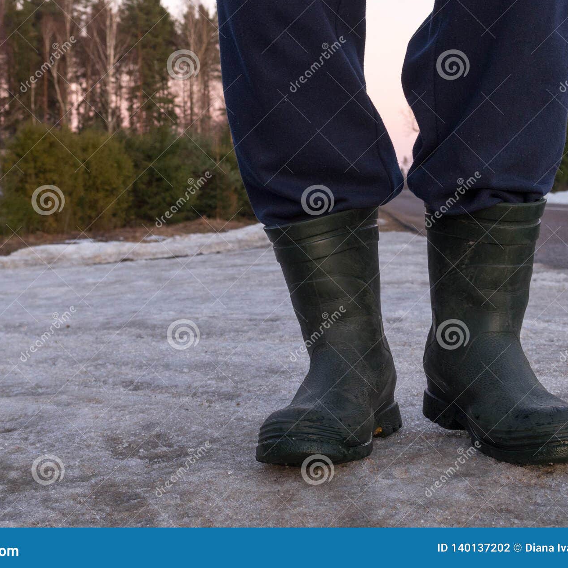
Prompt: Could you estimate how far the boot sole at pixel (326, 449) is from the camera (m)? Just the number.
Response: 1.044

Prompt: Camera-to-green rubber boot at pixel (333, 342) range (m)? Just the number.
Response: 1.136

Prompt: Checking: how far is the point at (326, 62) from the boot shaft at pixel (333, 276) (m)? Just the number.
Response: 0.235

Prompt: Tell me how far into the scene the boot shaft at pixel (333, 276) sits, measured from the camera. (in m) Just the number.
Response: 1.126

Prompt: From the camera, how far is the point at (551, 445) (m)? Just the number.
Response: 1.028

Prompt: How far away from the viewer does the point at (285, 97) sit (m)? Just the number.
Response: 1.122

Prompt: Measure the point at (551, 445) to the green rubber boot at pixel (333, 342), straight line. (in m) Just the number.
Response: 0.255

